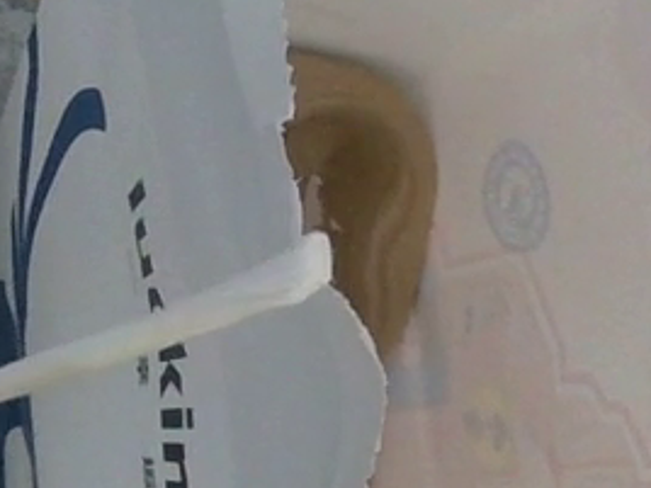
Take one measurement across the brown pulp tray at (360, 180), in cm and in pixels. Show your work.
True span ≈ 7.3 cm
Edge pixels: (332, 55), (412, 309)
Span in pixels = √((412 − 332)² + (309 − 55)²) = 266 px
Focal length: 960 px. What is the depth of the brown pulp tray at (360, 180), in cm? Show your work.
Depth = focal length × true span / span in pixels = 960 × 7.3 / 266 = 26.3 cm
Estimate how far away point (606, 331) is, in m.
0.210
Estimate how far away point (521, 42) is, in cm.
21.2
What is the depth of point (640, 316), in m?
0.202
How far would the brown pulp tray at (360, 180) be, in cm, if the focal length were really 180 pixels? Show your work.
Depth = focal length × true span / span in pixels = 180 × 7.3 / 266 = 4.9 cm
